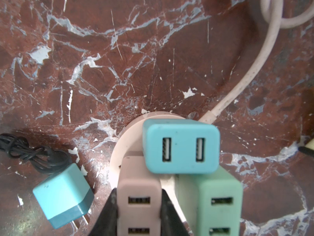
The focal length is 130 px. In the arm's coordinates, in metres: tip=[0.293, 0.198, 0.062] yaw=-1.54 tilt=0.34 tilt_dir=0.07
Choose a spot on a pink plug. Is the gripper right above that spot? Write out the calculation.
Pink plug: pixel (139, 196)
Going straight down, the gripper lands at: (138, 194)
Error right in the image ≈ 0.000 m
Error up in the image ≈ 0.009 m
Image right, in the arm's axes = (cos(yaw), sin(yaw)) = (cos(-1.54), sin(-1.54)) = (0.031, -1.000)
Image up, in the arm's axes = (-sin(yaw), cos(yaw)) = (1.000, 0.031)
Move = error right × image right + error up × image up = 0.000 × (0.031, -1.000) + 0.009 × (1.000, 0.031) = (0.009, 0.000) m
Target = tip + move = (0.293, 0.198) + (0.009, 0.000) = (0.302, 0.198) m
Length of the move = √(0.009² + 0.000²) = 0.009 m
Lined up (within 0.02 m)? 0.009 < 0.02, so yes
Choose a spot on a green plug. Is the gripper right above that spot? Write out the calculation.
Green plug: pixel (218, 200)
Going straight down, the gripper lands at: (138, 194)
Error right in the image ≈ 0.049 m
Error up in the image ≈ 0.006 m (measured in the arm's xy plane; from this camera angle, the point appears below the landing spot)
Image right, in the arm's axes = (cos(yaw), sin(yaw)) = (cos(-1.54), sin(-1.54)) = (0.031, -1.000)
Image up, in the arm's axes = (-sin(yaw), cos(yaw)) = (1.000, 0.031)
Move = error right × image right + error up × image up = 0.049 × (0.031, -1.000) + 0.006 × (1.000, 0.031) = (0.008, -0.049) m
Target = tip + move = (0.293, 0.198) + (0.008, -0.049) = (0.301, 0.149) m
Length of the move = √(0.008² + (-0.049)²) = 0.050 m
Lined up (within 0.02 m)? 0.050 ≥ 0.02, so no
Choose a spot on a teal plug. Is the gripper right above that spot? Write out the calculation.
Teal plug: pixel (180, 145)
Going straight down, the gripper lands at: (138, 194)
Error right in the image ≈ 0.026 m
Error up in the image ≈ 0.037 m
Image right, in the arm's axes = (cos(yaw), sin(yaw)) = (cos(-1.54), sin(-1.54)) = (0.031, -1.000)
Image up, in the arm's axes = (-sin(yaw), cos(yaw)) = (1.000, 0.031)
Move = error right × image right + error up × image up = 0.026 × (0.031, -1.000) + 0.037 × (1.000, 0.031) = (0.038, -0.025) m
Target = tip + move = (0.293, 0.198) + (0.038, -0.025) = (0.331, 0.173) m
Length of the move = √(0.038² + (-0.025)²) = 0.045 m
Lined up (within 0.02 m)? 0.045 ≥ 0.02, so no
